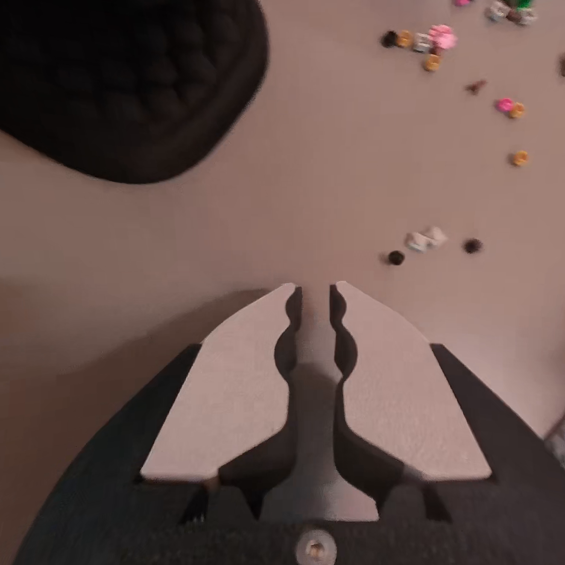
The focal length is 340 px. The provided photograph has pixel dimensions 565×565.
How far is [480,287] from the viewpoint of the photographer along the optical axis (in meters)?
0.17

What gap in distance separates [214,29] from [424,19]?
0.416 feet

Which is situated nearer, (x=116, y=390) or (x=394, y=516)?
(x=394, y=516)

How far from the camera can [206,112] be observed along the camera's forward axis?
16.6cm

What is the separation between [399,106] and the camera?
0.19 m

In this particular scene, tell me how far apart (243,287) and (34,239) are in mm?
89

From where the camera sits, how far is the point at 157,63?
164 mm

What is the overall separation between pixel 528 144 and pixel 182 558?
24.6 centimetres

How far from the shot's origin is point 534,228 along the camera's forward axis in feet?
0.59

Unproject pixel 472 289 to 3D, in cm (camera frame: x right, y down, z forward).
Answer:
(9.9, 0.4, 16.9)

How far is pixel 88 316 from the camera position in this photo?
0.15 meters

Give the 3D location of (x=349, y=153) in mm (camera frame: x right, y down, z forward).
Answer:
(37, -66, 183)

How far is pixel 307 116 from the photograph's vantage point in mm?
186

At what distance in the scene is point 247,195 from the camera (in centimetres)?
17.3

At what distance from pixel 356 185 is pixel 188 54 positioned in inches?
3.72

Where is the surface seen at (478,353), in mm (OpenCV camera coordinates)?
(99, 36, 161)

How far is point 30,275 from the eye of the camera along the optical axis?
15.6 centimetres

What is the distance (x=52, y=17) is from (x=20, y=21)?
0.01 m

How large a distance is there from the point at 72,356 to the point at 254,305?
0.09 meters
